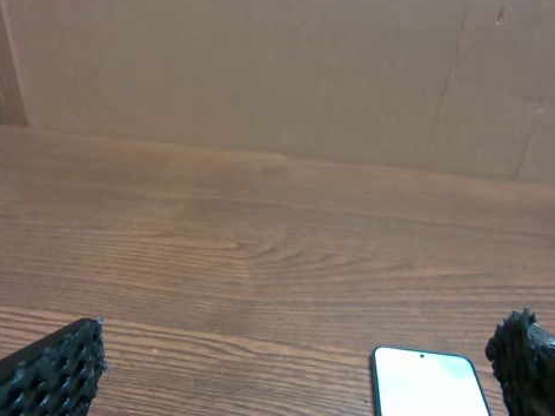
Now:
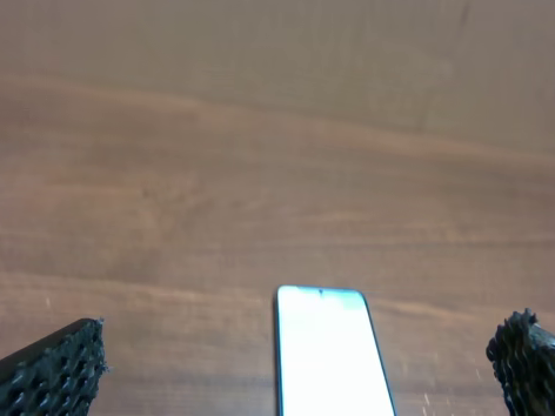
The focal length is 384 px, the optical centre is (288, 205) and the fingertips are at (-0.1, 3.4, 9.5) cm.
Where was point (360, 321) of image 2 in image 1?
[468, 389]
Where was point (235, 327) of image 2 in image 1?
[331, 386]
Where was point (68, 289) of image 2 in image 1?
[173, 338]
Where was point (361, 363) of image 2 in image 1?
out of view
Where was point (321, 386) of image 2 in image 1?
out of view
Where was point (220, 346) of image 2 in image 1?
[316, 403]
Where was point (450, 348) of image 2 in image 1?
out of view
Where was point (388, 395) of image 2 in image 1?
out of view
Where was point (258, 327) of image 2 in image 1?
[354, 388]
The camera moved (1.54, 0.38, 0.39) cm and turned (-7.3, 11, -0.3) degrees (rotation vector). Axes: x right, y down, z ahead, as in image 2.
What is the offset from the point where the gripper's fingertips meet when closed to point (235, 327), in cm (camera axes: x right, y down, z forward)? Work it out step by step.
In image 1: (331, 386)
Lens distortion: small
Corrected for the turn = (331, 386) rotated by (7.3, -11, 0.3) degrees = (256, 329)
Disparity in x = 256 - 235 = 21 px
Pixels from centre = 256 - 288 = -32 px
Depth = (focal length * move right - pixels from centre * move ahead) / disparity = (384 * 1.54 - (-32) * 0.39) / 21 = (591.36 - (-12.48)) / 21 = 603.84 / 21 = 28.8 cm
Right of the camera = (x - centre x) * depth / focal length = (235 - 288) * 28.8 / 384 = -4.0 cm
Down from the camera = (y - centre y) * depth / focal length = (327 - 205) * 28.8 / 384 = 9.2 cm
Offset = (right, down, depth) - fingertips = (-4.0, 9.2, 28.8) - (-0.1, 3.4, 9.5) = (-3.9, 5.8, 19.3) cm
If I closed now, would that point be between the fingertips? no
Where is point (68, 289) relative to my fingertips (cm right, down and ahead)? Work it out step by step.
In image 1: (173, 338)
Lens distortion: small
Corrected for the turn = (173, 338) rotated by (7.3, -11, 0.3) degrees = (92, 293)
Disparity in x = 92 - 68 = 24 px
Pixels from centre = 92 - 288 = -196 px
Depth = (focal length * move right - pixels from centre * move ahead) / disparity = (384 * 1.54 - (-196) * 0.39) / 24 = (591.36 - (-76.44)) / 24 = 667.8 / 24 = 27.8 cm
Right of the camera ~ -16.1 cm
Down from the camera ~ 6.2 cm
Offset = (right, down, depth) - fingertips = (-16.1, 6.2, 27.8) - (-0.1, 3.4, 9.5) = (-16.0, 2.8, 18.3) cm
If I closed now, would that point be between the fingertips? no
